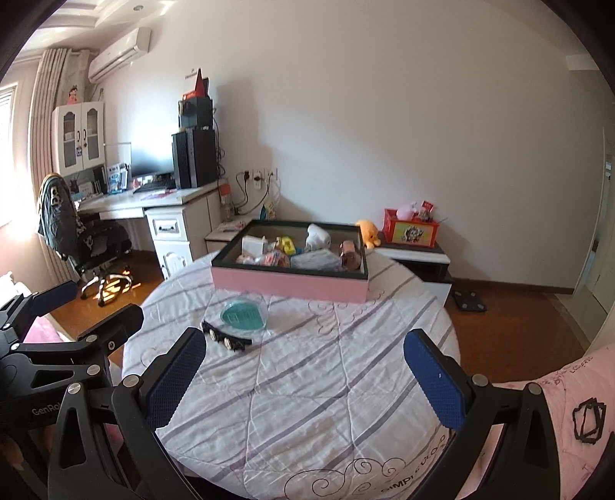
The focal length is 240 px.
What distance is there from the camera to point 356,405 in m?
0.228

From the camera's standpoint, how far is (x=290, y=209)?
1592 mm

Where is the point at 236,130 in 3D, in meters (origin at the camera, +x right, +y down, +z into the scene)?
(-0.454, -0.902, 1.379)

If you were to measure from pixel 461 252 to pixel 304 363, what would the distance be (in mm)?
1738

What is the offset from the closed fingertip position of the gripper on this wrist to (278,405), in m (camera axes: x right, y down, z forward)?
(-0.029, 0.122, 0.101)

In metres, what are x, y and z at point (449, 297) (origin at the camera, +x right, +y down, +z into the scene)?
(1.100, 0.251, 1.524)

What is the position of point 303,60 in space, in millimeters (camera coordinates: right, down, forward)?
(-1, -1298, 1107)

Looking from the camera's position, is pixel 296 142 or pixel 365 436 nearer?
pixel 365 436

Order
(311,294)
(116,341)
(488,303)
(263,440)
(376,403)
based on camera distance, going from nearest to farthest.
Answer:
(116,341) < (263,440) < (376,403) < (311,294) < (488,303)

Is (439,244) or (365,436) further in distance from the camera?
(439,244)

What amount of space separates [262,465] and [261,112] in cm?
166.0

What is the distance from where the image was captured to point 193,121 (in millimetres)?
1126

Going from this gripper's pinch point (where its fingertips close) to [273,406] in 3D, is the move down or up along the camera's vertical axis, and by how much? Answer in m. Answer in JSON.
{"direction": "down", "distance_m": 0.123}

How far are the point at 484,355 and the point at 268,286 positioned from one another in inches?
54.16

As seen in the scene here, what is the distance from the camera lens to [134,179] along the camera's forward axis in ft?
5.232

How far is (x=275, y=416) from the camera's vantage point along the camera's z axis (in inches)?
8.54

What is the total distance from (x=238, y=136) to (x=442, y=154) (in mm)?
1376

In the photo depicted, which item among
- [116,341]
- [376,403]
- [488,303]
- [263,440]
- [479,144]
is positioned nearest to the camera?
[116,341]

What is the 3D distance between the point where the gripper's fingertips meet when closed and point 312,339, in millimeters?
210

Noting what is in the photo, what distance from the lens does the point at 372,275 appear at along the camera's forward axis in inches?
18.55

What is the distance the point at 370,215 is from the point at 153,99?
197.9cm

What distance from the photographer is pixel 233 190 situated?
156.8 centimetres

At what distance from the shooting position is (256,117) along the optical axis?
1.327 metres

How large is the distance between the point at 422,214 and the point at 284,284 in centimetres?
129.8

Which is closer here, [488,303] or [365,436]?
[365,436]

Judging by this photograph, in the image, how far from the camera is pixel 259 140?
55.11 inches

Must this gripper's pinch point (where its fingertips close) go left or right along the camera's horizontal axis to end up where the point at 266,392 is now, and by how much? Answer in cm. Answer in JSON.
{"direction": "left", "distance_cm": 4.3}
